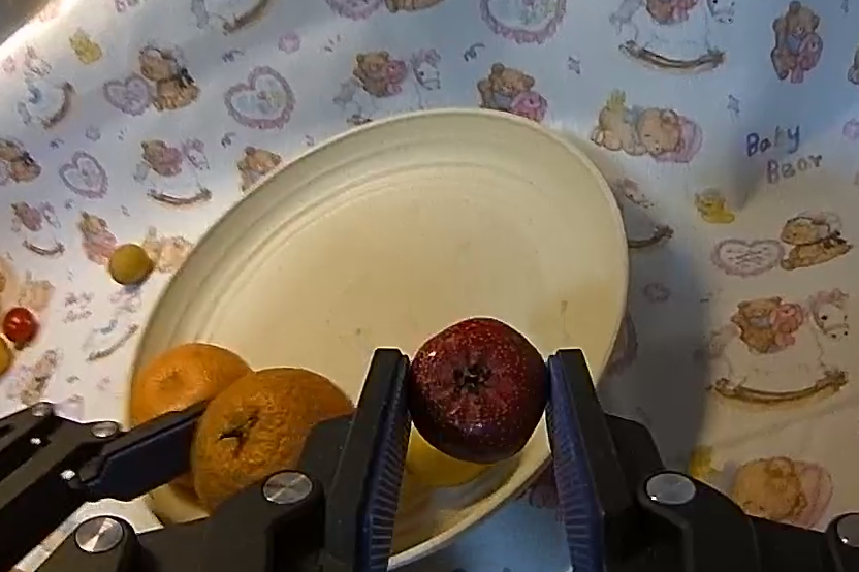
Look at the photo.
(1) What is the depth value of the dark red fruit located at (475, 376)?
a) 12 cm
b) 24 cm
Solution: a)
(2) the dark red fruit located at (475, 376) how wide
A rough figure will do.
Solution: 3 cm.
